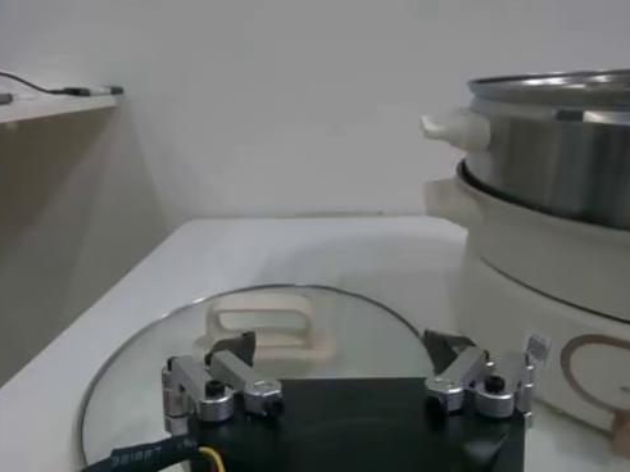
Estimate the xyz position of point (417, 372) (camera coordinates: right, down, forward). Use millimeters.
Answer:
(84, 112, 343)

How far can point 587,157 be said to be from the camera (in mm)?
229

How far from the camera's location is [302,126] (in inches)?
26.06

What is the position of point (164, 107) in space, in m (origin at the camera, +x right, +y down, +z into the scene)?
(-0.239, -0.205, 0.674)

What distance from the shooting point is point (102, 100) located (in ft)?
2.077

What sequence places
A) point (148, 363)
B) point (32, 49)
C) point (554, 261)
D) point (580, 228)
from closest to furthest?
point (580, 228) → point (554, 261) → point (148, 363) → point (32, 49)

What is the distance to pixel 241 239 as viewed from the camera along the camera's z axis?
25.03 inches

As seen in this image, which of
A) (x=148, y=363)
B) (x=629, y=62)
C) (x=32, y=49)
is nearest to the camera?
(x=148, y=363)

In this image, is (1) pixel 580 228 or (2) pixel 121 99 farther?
(2) pixel 121 99

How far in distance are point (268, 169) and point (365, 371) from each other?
42.7 cm

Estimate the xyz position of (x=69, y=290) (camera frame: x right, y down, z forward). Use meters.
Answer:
(-0.478, 0.106, 0.821)

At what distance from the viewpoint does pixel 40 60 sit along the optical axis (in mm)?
668

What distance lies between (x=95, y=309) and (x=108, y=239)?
0.337 meters

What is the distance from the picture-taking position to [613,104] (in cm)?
21.1

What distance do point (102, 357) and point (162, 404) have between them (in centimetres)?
10.2

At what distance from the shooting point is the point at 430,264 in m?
0.525

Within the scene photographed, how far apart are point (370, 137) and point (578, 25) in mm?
316

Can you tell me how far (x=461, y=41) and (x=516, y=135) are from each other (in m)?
0.392

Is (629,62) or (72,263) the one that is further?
(72,263)

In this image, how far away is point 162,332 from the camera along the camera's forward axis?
0.414 m

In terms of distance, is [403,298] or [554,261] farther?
[403,298]

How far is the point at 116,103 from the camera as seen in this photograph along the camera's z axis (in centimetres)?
66.8

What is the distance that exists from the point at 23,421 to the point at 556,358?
0.390m
